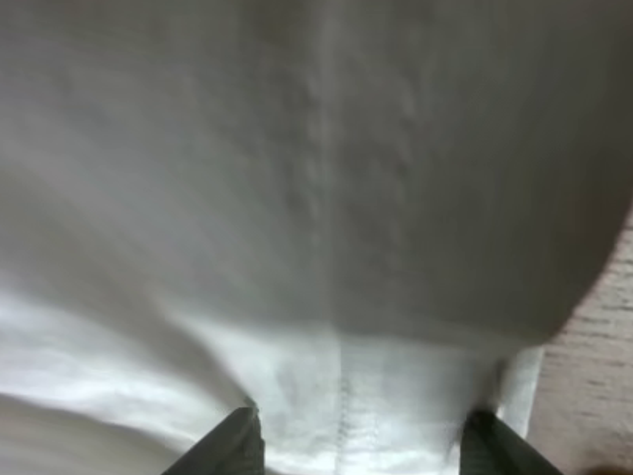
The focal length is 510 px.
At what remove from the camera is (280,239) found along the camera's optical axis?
0.072 meters

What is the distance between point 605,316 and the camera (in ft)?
0.224

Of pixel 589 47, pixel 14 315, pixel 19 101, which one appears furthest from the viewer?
pixel 14 315

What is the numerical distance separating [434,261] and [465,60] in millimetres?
28

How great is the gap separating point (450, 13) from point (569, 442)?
82mm

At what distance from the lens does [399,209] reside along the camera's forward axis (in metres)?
0.063

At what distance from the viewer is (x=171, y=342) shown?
3.71 inches

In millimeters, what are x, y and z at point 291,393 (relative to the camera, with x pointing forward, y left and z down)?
(96, 4, 29)

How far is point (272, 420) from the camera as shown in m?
0.103

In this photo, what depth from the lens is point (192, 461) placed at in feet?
0.235

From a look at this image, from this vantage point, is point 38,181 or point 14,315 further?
point 14,315

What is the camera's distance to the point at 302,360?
89 mm

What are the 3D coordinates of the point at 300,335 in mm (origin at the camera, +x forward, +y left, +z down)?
(84, 2, 16)

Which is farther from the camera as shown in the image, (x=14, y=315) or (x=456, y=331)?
(x=14, y=315)

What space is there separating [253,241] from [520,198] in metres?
0.036

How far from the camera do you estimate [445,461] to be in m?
0.100

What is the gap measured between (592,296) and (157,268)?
2.55 inches

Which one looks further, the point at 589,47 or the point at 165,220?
the point at 165,220

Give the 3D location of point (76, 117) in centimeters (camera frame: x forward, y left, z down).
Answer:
(6.8, 3.0, -1.5)

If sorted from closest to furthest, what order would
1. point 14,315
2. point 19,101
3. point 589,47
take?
point 589,47, point 19,101, point 14,315

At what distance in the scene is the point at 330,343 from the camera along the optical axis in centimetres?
8.4

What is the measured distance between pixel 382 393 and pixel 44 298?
63 millimetres
